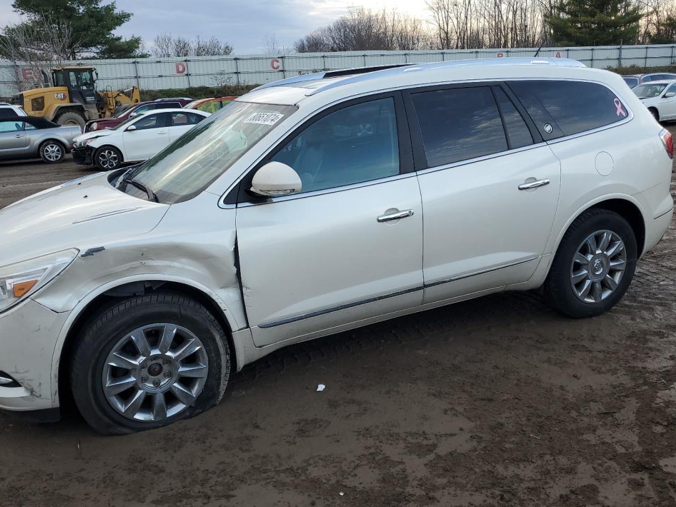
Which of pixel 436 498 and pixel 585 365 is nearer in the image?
pixel 436 498

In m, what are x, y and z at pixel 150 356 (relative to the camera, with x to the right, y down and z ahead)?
(-1.00, 0.55, 3.30)

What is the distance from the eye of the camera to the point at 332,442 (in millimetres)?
3269

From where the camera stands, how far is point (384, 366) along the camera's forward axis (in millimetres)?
4067

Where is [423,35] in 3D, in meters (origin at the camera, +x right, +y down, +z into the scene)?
(9.99, -25.68, 73.38)

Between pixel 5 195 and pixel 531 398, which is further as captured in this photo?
pixel 5 195

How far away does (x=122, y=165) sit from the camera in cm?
1659

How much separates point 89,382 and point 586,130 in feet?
12.0

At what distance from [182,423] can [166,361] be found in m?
0.40

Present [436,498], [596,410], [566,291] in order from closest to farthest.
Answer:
[436,498]
[596,410]
[566,291]

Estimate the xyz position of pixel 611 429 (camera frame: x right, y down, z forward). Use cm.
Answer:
(142, 91, 328)

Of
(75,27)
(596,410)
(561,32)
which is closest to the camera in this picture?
(596,410)

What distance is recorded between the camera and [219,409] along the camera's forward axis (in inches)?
143

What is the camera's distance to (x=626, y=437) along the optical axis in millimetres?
3201

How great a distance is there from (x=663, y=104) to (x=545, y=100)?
722 inches

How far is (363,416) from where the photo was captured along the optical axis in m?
3.50

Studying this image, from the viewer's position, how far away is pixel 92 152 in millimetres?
15590

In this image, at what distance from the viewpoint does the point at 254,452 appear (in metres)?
3.22

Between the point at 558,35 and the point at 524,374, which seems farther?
the point at 558,35

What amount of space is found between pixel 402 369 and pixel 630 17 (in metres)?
61.5

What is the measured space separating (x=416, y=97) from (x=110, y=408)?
8.54ft

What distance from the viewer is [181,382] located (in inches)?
137

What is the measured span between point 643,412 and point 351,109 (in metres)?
2.37
